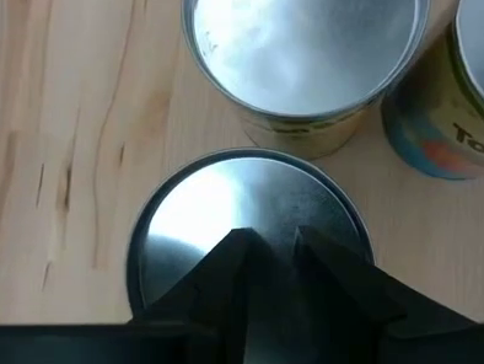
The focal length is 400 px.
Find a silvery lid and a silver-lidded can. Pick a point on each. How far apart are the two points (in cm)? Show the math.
Silvery lid: at (248, 188), depth ≈ 11.0 cm
Silver-lidded can: at (306, 19), depth ≈ 11.2 cm
Gap across the image ≈ 5.1 cm
Depth gap = 11.2 - 11.0 = 0.2 cm
Distance = √(gap across the image² + depth gap²) = √(5.1² + 0.2²) = 5.1 cm
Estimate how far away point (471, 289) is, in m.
0.207
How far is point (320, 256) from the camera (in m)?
0.085
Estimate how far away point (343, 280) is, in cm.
7.3
